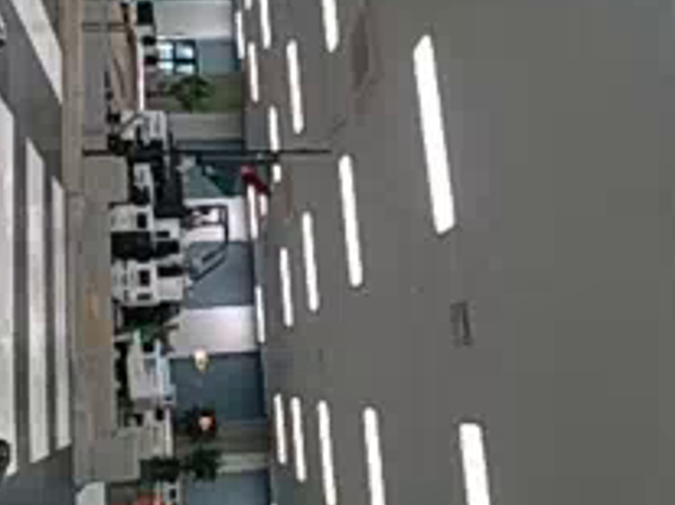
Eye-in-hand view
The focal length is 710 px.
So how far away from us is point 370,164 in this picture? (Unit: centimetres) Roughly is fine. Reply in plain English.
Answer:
The range from the camera to point 370,164 is 616 centimetres.
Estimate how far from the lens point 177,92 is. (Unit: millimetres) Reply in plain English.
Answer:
From where the picture was taken, point 177,92 is about 12561 millimetres away.
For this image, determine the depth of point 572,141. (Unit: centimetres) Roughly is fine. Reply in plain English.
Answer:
Point 572,141 sits 305 centimetres from the camera.
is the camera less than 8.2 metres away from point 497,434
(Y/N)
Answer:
Y
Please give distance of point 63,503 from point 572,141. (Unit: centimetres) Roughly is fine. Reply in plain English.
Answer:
Going straight from point 63,503 to point 572,141 covers 465 centimetres.
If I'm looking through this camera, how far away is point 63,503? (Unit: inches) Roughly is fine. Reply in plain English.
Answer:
The z-distance from the camera to point 63,503 is 214 inches.
